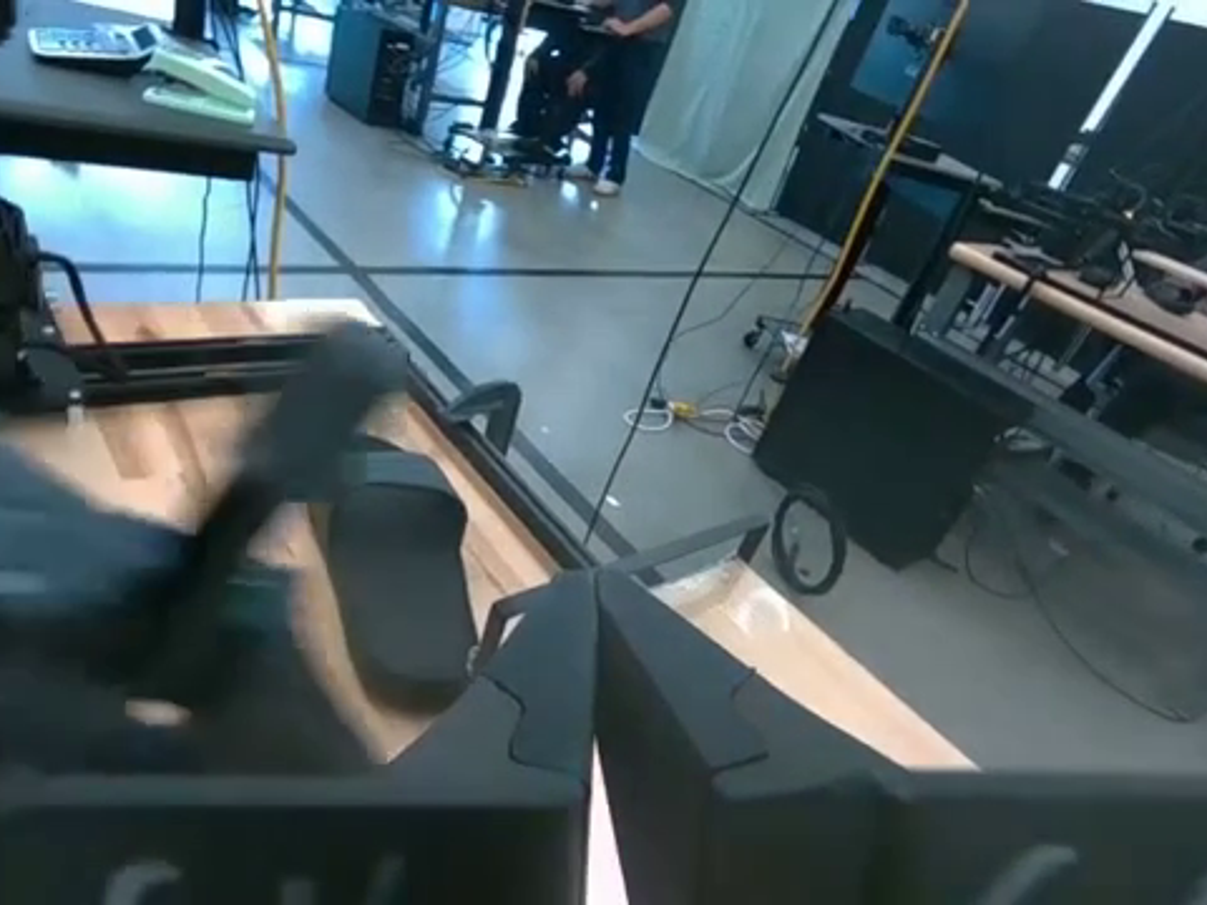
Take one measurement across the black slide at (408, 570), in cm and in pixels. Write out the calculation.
Real size ~ 9.5 cm
Opposite edges: (334, 592), (458, 557)
Apparent size = sqrt((458 - 334)**2 + (592 - 557)**2) = 129 px
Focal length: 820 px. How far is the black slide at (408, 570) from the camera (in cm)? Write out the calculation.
Distance from the camera = focal length * real size / apparent size = 820 * 9.5 / 129 = 60.4 cm
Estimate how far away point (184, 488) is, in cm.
63.2
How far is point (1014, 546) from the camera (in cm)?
277.8
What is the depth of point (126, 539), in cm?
15.3
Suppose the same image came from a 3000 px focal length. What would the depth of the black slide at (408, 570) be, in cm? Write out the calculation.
Distance from the camera = focal length * real size / apparent size = 3000 * 9.5 / 129 = 220.9 cm
